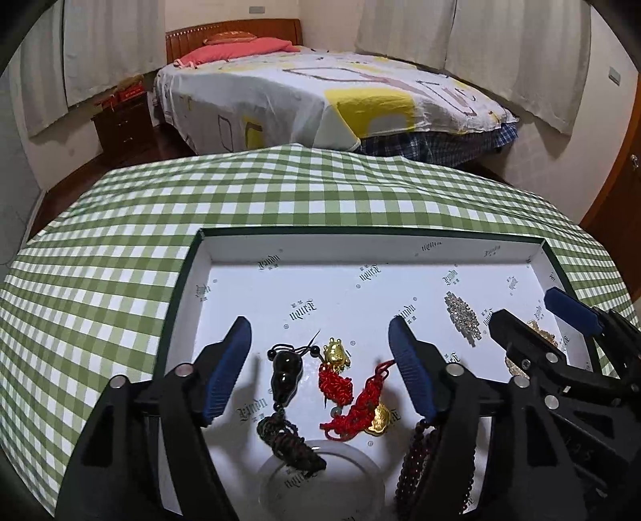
proximity winner pixel (504, 116) vs the red knotted charm at (335, 381) ... the red knotted charm at (335, 381)
proximity winner pixel (519, 187) vs pixel (194, 162) ... pixel (194, 162)
proximity winner pixel (514, 332) vs pixel (132, 326) ... pixel (514, 332)
